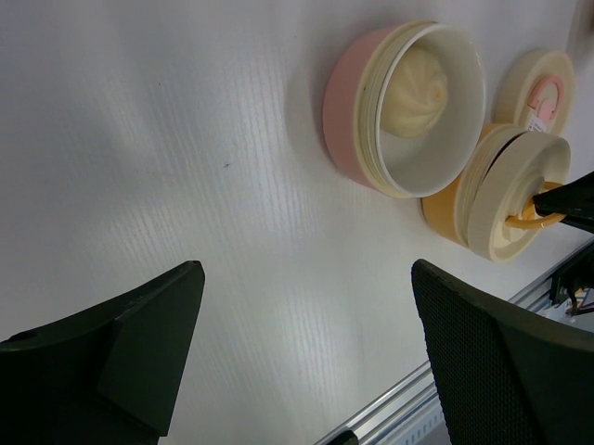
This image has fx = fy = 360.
[INFO] the spot at pixel column 388, row 146 depth: 27.7 centimetres.
[INFO] measured depth of the spot at pixel column 146, row 215: 20.9 centimetres.
[INFO] Distance (the spot at pixel column 548, row 294, the spot at pixel column 281, row 291): 51.5 centimetres.
[INFO] the spot at pixel column 360, row 187 camera depth: 29.2 centimetres.
[INFO] the spot at pixel column 161, row 321 distance from viewpoint: 10.9 centimetres.
[INFO] the spot at pixel column 548, row 294 camera distance: 58.0 centimetres.
[INFO] foreground pick, the spot at pixel column 5, row 293 vs the spot at pixel column 281, row 291: The spot at pixel column 5, row 293.
[INFO] spatial distance the spot at pixel column 161, row 321 to the spot at pixel column 388, row 146: 21.9 centimetres.
